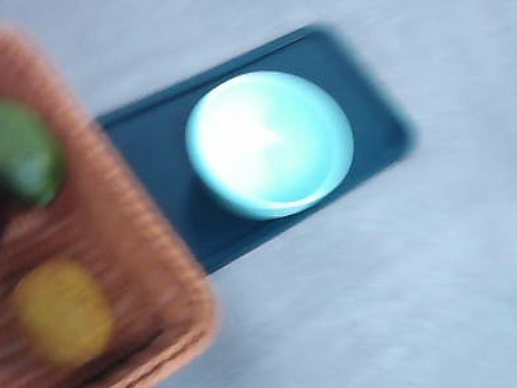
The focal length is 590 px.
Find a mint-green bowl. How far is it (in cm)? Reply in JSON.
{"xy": [267, 142], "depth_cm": 50.8}
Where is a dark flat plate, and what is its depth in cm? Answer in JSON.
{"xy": [377, 117], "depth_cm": 55.7}
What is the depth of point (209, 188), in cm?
49.3
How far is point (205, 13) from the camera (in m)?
0.565
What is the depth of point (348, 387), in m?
0.453
